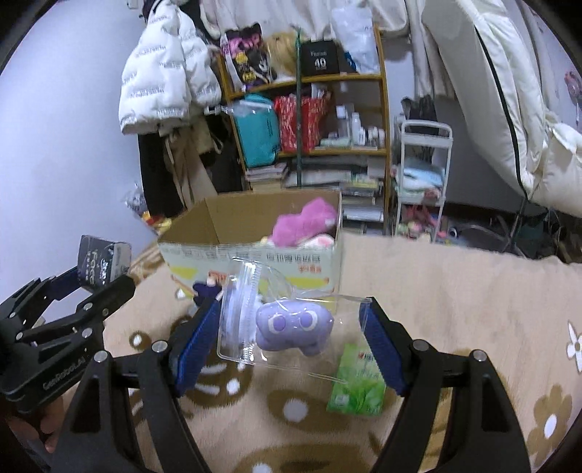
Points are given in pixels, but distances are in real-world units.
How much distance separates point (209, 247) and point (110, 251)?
13.0 cm

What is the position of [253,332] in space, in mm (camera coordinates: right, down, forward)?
(-20, 50, 115)

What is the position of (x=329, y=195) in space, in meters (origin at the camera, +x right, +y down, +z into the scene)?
(0.059, -0.069, 0.332)

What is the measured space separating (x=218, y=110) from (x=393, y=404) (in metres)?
1.076

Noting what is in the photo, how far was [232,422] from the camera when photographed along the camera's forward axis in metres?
0.181

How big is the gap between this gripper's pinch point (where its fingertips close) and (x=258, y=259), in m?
0.119

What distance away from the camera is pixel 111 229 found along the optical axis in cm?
94.4

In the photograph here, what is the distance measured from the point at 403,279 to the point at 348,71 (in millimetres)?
863

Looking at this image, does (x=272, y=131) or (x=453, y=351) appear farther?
(x=272, y=131)

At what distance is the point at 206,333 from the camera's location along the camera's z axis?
9.1cm

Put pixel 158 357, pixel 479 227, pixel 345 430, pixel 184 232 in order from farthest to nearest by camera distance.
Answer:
1. pixel 479 227
2. pixel 184 232
3. pixel 345 430
4. pixel 158 357

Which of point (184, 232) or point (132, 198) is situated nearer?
point (184, 232)

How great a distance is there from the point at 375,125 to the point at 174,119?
94.2cm

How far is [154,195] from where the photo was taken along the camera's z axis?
948mm

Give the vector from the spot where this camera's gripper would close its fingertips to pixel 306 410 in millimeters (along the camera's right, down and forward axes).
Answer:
(15, 141, 58)

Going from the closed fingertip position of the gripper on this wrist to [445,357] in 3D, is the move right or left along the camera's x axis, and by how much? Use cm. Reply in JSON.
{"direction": "right", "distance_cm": 5.9}

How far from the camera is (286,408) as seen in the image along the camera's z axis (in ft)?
0.630

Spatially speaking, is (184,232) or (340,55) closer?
(184,232)

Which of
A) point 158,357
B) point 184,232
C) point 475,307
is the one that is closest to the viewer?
point 158,357

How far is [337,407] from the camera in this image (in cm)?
16.6

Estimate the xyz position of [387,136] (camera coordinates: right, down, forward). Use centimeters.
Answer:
(38.8, -41.6, 76.5)

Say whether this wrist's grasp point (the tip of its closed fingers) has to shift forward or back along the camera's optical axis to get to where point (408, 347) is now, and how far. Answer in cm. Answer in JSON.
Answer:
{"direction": "back", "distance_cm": 5.8}

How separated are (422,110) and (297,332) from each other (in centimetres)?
79.0

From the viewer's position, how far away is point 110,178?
88.9cm

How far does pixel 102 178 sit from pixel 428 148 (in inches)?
63.52

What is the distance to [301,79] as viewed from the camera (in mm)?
728

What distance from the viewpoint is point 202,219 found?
1.262ft
